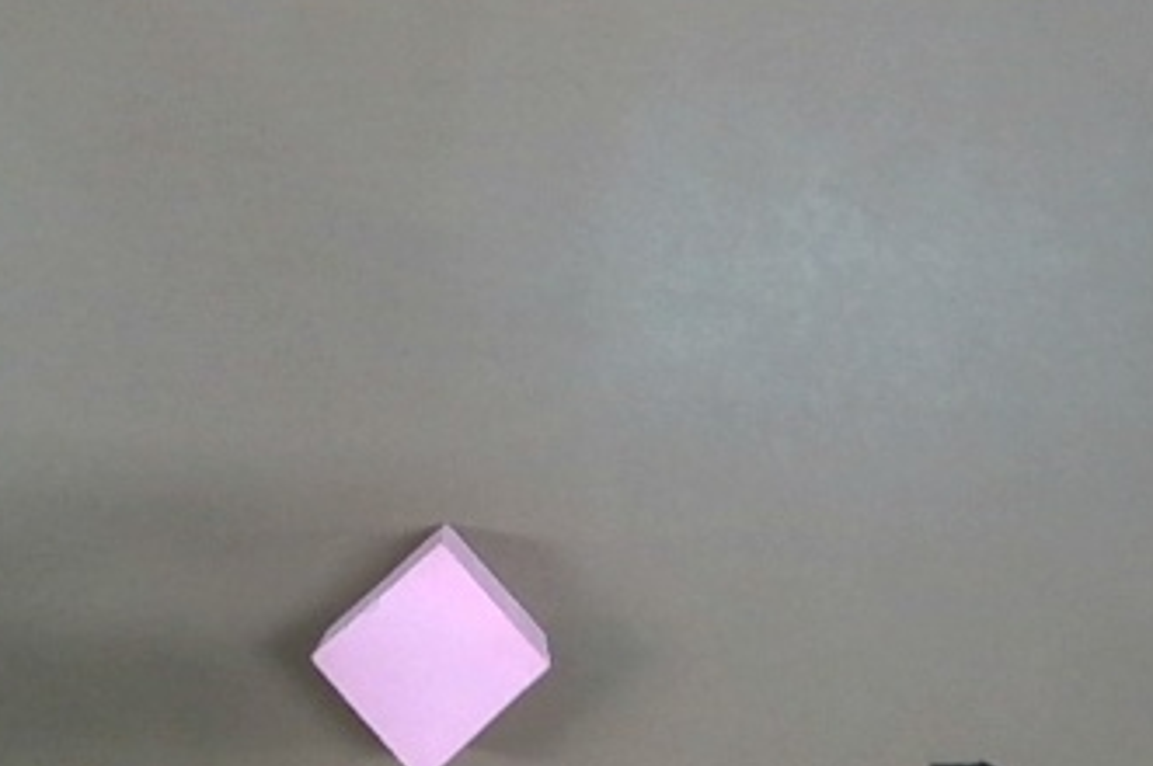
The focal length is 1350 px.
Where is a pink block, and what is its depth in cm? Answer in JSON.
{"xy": [433, 652], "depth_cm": 47.3}
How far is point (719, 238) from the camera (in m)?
0.55
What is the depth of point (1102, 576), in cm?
55.3
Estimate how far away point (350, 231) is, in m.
0.53
